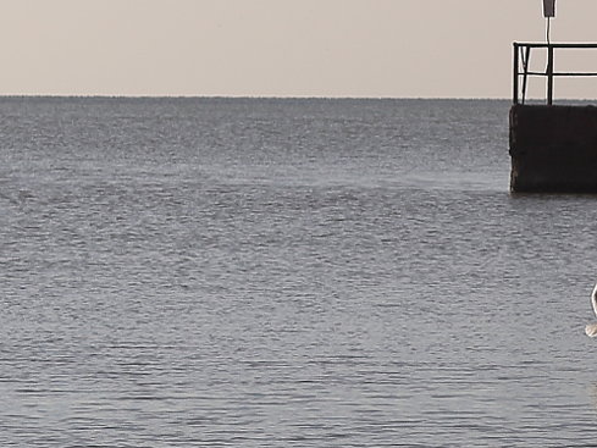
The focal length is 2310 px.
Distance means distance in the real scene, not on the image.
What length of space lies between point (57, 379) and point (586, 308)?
7.47m

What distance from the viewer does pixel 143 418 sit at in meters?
13.9

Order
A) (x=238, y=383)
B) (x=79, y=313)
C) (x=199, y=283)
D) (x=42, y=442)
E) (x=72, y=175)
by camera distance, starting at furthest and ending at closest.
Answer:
(x=72, y=175) > (x=199, y=283) > (x=79, y=313) > (x=238, y=383) > (x=42, y=442)

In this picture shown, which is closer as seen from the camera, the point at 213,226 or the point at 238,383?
the point at 238,383

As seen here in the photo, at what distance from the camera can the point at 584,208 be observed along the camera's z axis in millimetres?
40088

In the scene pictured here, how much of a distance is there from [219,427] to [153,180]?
49482 millimetres

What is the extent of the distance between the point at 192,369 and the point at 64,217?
83.8 feet

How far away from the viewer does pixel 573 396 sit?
15.0 meters

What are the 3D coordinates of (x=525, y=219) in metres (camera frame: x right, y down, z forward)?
(3.70, -0.08, 37.50)

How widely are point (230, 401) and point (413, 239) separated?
61.7ft

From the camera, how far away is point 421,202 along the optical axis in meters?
46.6

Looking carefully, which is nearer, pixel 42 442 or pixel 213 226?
pixel 42 442

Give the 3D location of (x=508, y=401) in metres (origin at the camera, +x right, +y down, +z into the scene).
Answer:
(1.33, 1.12, 14.65)

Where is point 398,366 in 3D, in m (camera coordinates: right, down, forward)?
(0.72, 1.02, 16.51)

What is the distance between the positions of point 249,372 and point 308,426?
274cm

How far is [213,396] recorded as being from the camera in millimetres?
14901

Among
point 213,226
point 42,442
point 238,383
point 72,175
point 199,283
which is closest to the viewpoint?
point 42,442

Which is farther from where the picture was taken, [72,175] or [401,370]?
[72,175]

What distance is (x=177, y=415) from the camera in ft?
46.0

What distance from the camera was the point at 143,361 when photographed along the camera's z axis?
17083 millimetres

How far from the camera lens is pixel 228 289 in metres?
24.5

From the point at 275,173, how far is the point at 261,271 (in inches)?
1575

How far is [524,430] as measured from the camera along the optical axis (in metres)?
13.4
